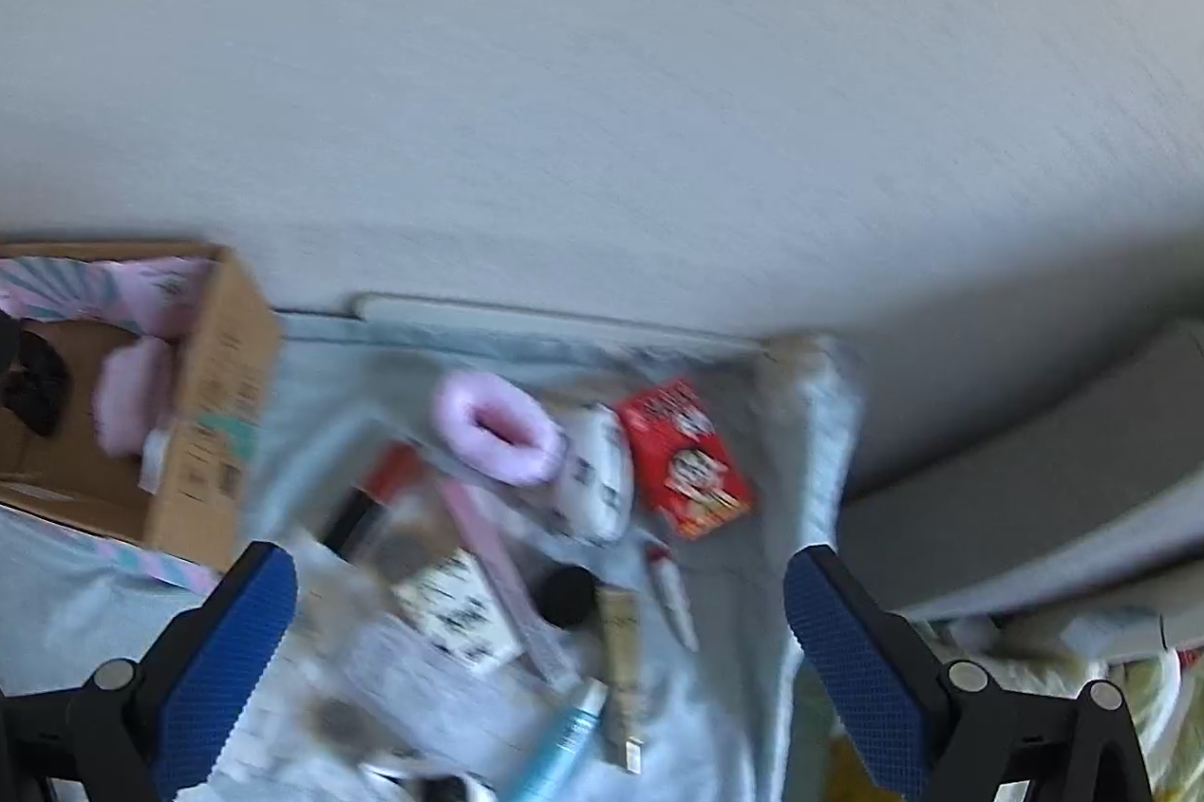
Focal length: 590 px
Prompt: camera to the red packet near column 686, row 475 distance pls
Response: Roughly 30.5 cm.

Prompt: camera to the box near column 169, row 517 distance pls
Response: Roughly 23.6 cm.

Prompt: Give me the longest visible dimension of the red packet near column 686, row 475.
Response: Roughly 8.5 cm at its longest.

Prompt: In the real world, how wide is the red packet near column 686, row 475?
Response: I'd estimate 5.3 cm.

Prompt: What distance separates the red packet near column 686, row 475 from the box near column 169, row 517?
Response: Looks like 26.8 cm.

